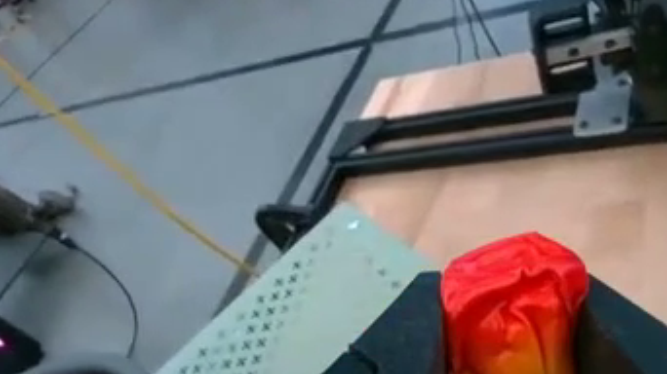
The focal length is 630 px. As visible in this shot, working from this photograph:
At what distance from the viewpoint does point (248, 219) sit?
2443 millimetres

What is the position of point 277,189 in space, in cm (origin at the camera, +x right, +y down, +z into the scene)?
(-19.7, 1.1, 246.6)

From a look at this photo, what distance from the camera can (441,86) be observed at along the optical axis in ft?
2.542

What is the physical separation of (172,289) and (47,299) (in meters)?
0.747

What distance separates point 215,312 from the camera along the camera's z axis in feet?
7.092

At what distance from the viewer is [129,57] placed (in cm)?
453.5

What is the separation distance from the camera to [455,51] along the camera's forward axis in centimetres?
249.4

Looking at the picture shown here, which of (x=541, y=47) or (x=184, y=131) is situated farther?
(x=184, y=131)

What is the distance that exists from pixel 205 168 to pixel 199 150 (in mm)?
187

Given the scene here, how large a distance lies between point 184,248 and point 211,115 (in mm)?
915

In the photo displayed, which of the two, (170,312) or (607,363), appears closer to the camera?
(607,363)

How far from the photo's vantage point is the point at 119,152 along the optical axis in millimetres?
3521

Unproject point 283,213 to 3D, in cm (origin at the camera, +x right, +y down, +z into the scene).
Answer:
(-5.1, 2.9, 71.3)

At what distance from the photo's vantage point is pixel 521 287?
9.0 cm

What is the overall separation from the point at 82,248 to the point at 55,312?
32.3 centimetres

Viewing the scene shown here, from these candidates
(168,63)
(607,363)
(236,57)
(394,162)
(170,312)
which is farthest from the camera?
(168,63)

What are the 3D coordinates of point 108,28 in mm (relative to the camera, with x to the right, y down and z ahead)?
(-1707, -1236, 5272)

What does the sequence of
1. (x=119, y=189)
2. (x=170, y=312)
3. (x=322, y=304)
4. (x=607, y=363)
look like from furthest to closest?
(x=119, y=189)
(x=170, y=312)
(x=322, y=304)
(x=607, y=363)

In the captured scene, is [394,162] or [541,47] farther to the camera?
[394,162]

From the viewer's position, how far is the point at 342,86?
108.97 inches

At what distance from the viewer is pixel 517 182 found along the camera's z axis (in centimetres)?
59.2

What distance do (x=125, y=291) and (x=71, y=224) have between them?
83.4cm

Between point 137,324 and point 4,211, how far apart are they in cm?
109.8
